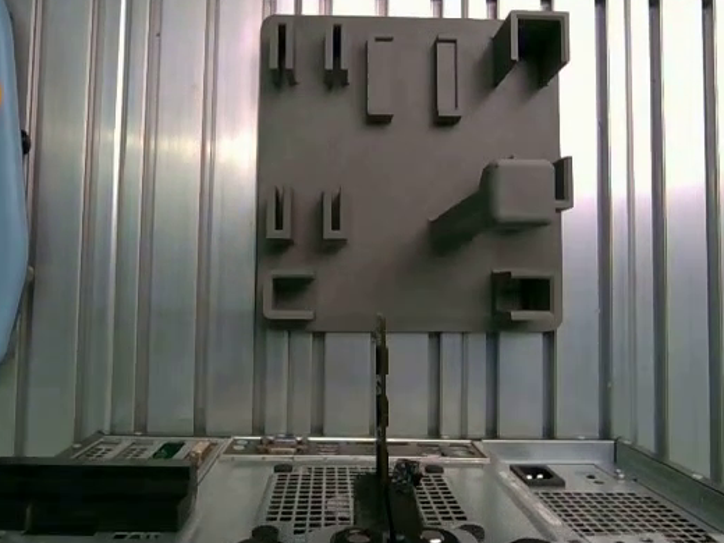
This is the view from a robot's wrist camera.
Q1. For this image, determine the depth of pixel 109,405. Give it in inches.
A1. Pixel 109,405 sits about 14.4 inches away.

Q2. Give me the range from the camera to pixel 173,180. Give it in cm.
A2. Roughly 37.3 centimeters from the viewpoint.

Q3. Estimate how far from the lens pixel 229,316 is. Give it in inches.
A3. Depth: 14.6 inches.

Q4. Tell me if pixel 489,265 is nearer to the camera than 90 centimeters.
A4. Yes.

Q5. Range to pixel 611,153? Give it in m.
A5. Around 0.391 meters.

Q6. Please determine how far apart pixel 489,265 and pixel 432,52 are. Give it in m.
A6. That's roughly 0.152 meters.

